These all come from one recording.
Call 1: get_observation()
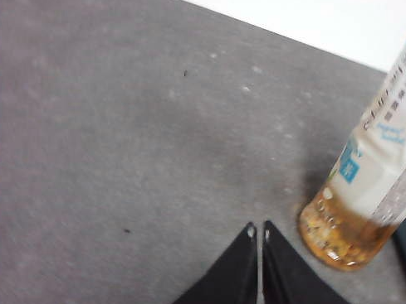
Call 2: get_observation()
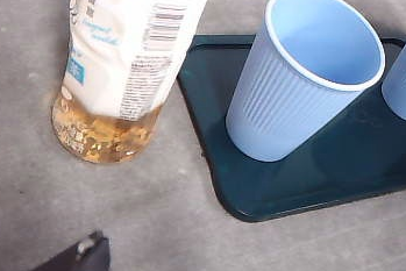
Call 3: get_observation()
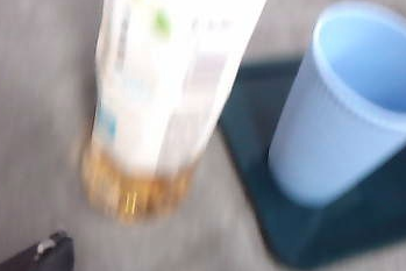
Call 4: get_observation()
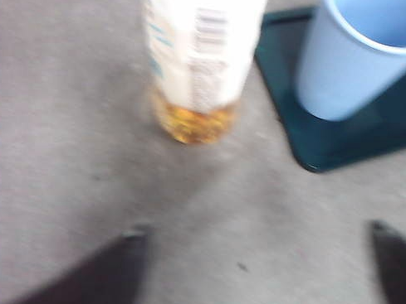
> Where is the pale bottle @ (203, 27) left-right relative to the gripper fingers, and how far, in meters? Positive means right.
-0.030
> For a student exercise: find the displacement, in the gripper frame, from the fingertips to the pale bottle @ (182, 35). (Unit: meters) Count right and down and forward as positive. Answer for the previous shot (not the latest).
-0.035, -0.030, 0.094
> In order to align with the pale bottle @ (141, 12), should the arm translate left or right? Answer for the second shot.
left
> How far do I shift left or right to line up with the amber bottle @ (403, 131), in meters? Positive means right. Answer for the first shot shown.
0.087
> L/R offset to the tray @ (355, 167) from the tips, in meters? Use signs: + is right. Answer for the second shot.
0.069
